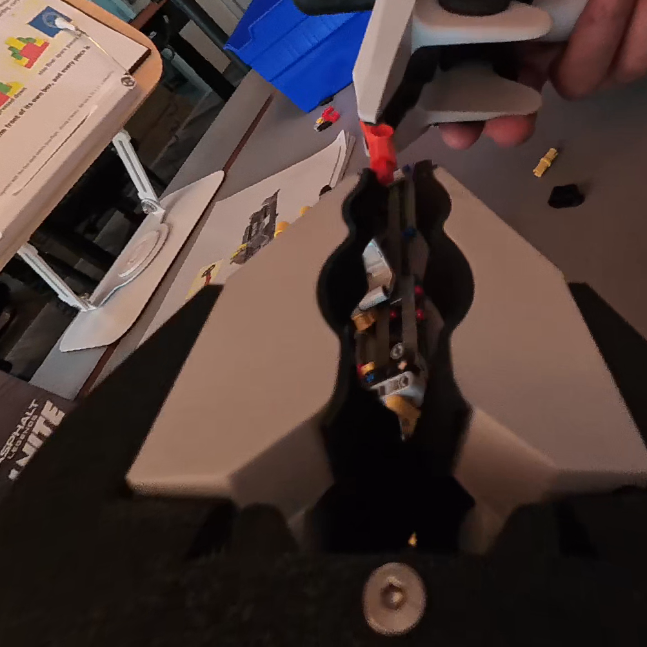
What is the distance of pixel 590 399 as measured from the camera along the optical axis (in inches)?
2.84

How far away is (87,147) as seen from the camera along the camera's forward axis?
1.587 feet

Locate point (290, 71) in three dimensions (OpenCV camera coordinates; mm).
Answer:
(-32, -253, 491)

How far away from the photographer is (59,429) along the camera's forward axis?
0.264ft

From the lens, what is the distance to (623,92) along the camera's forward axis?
9.14 inches

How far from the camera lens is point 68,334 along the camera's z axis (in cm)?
63.1

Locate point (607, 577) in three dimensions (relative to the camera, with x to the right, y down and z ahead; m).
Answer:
(0.029, 0.024, 0.053)

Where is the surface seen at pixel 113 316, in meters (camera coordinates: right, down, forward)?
(-0.203, -0.017, 0.564)

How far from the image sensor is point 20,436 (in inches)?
17.35

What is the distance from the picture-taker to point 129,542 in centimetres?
6.7

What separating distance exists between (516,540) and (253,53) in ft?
1.69

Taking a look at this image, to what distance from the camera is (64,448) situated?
77 millimetres

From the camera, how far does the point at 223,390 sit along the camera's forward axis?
0.08m
